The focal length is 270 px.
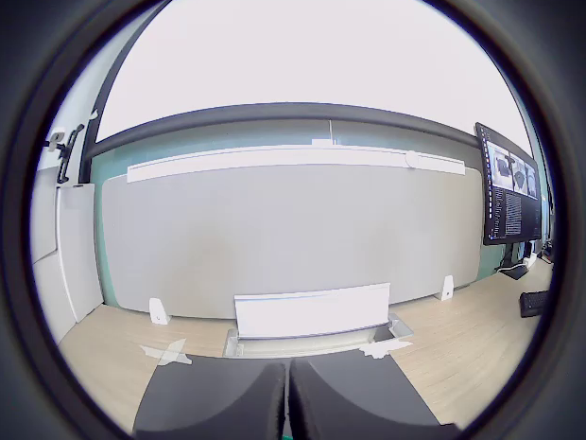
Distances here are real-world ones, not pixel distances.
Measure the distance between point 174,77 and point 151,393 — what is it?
627mm

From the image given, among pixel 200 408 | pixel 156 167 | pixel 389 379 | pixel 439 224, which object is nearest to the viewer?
pixel 200 408

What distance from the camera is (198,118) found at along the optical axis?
0.45 m

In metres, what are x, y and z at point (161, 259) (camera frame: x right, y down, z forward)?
(-0.269, 0.079, 0.476)

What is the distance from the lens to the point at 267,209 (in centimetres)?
48.4

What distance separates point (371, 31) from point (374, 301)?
68.0cm

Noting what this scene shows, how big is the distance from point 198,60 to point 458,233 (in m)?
0.75

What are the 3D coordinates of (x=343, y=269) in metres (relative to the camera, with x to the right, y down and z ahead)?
(0.098, 0.095, 0.510)

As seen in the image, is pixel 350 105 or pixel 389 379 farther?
pixel 350 105

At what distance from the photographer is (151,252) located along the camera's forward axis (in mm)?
472

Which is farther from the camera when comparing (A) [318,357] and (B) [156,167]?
(B) [156,167]

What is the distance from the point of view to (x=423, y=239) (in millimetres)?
522

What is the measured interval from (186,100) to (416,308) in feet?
2.25

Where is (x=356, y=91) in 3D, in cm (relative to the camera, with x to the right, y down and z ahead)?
(13.3, -27.3, 48.1)

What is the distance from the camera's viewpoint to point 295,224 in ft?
1.61

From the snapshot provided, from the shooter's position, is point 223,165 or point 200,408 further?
point 223,165

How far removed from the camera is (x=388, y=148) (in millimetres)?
515

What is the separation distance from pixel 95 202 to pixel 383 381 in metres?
0.74

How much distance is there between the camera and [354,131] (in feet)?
1.66

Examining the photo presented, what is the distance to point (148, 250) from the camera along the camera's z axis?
471mm

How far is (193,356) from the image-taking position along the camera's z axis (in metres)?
0.37

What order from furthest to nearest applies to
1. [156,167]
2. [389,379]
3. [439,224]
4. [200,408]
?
[439,224] > [156,167] > [389,379] > [200,408]

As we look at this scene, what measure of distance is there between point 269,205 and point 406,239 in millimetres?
289
